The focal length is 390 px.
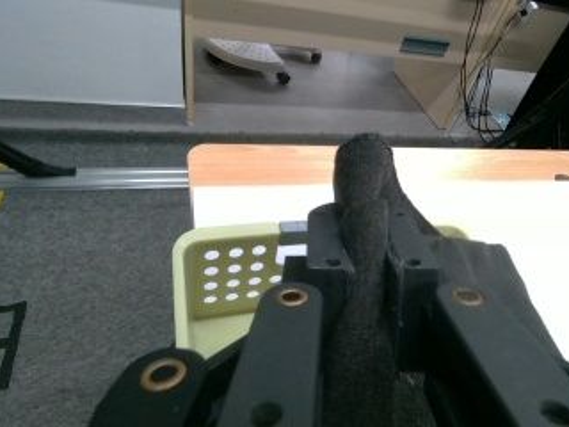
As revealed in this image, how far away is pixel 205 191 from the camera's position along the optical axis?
1.250 ft

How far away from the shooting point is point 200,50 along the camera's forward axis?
1923 mm

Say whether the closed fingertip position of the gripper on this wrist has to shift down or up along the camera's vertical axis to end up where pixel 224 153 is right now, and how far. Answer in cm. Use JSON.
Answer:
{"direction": "up", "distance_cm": 7.8}

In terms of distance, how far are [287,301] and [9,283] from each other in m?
1.10

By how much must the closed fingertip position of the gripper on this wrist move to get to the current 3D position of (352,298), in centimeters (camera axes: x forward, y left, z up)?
(-3.0, 0.4, -1.1)

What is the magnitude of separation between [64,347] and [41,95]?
0.86 m

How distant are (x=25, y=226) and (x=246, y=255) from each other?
1045 millimetres

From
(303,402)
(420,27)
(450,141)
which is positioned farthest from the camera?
(450,141)

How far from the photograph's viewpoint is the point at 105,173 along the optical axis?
48.21 inches

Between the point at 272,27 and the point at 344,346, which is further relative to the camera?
the point at 272,27

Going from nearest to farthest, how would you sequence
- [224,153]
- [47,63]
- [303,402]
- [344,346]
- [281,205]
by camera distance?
[303,402]
[344,346]
[281,205]
[224,153]
[47,63]

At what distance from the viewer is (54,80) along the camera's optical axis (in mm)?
1277

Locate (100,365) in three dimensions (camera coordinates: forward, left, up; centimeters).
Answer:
(85.7, 39.2, -32.6)

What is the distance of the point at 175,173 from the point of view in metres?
1.27

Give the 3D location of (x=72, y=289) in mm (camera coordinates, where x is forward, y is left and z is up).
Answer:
(965, 506, -181)

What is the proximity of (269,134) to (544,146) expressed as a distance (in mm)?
1110

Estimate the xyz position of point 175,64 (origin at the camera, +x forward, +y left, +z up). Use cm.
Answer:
(130.8, 35.9, 49.2)

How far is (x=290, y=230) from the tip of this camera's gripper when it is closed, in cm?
14.4

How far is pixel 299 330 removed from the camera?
2.50 inches

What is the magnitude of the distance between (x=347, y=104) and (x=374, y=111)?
0.430 feet

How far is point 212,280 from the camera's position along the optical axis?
0.862 ft

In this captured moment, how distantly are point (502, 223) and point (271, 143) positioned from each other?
45.26 inches

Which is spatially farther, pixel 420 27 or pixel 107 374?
pixel 420 27

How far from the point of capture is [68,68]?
1257mm

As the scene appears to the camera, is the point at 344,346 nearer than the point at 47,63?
Yes

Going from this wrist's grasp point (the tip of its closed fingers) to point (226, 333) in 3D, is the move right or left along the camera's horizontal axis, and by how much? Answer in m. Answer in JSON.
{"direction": "left", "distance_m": 0.061}

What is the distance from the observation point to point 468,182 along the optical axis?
47.2 centimetres
